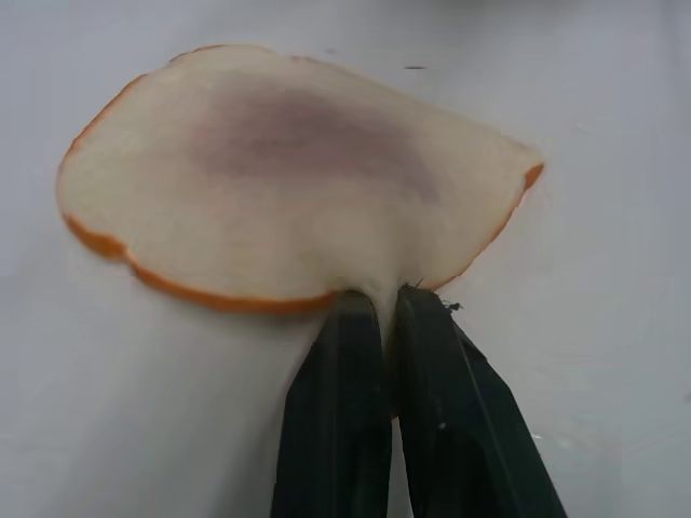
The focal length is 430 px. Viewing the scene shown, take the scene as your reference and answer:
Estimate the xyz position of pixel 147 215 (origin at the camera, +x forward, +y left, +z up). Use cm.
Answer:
(11.0, 5.1, 1.2)

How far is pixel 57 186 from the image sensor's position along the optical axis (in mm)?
129

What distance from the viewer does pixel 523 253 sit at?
12.2 centimetres

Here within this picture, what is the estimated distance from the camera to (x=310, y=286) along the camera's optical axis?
3.83 inches

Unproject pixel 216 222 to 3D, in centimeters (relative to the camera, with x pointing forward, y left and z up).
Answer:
(10.8, 3.3, 1.0)

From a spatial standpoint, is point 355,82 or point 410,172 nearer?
point 410,172

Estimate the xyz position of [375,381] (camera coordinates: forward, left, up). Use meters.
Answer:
(0.065, -0.005, -0.018)

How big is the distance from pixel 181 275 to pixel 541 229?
0.336 feet

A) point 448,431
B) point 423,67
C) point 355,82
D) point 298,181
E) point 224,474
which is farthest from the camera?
point 423,67

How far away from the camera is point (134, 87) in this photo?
0.448 ft

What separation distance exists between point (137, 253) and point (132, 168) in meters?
0.027

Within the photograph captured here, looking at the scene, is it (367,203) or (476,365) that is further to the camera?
(367,203)

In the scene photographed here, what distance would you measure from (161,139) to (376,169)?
63mm

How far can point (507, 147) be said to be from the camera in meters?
0.137

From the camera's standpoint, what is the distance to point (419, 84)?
17.0 centimetres

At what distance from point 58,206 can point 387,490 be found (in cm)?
12.1

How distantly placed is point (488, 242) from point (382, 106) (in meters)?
0.055

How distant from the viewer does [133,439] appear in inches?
3.79

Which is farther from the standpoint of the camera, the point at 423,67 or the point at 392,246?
the point at 423,67

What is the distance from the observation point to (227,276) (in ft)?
0.331

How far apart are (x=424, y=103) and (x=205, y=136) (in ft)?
0.237

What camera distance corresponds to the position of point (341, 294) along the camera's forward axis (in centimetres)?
9.2

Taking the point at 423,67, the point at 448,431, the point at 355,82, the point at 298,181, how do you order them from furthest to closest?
the point at 423,67 → the point at 355,82 → the point at 298,181 → the point at 448,431
